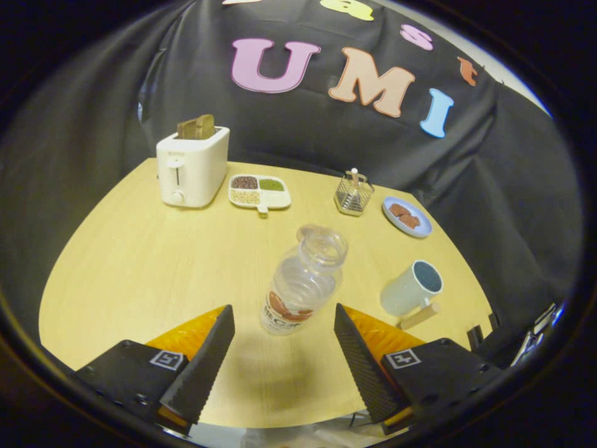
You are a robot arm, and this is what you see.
Of the two, the point at [451, 200] and the point at [367, 135], which is closest to the camera? Pretty sure it's the point at [367, 135].
Of the two, the point at [181, 348] and the point at [158, 160], which is closest to the camera? Pretty sure it's the point at [181, 348].
Of the two, the point at [272, 259] and the point at [290, 190], which is closest to the camera? Pretty sure it's the point at [272, 259].
How far from the camera would you say the point at [453, 278] is in inches? About 16.9 in from the camera.
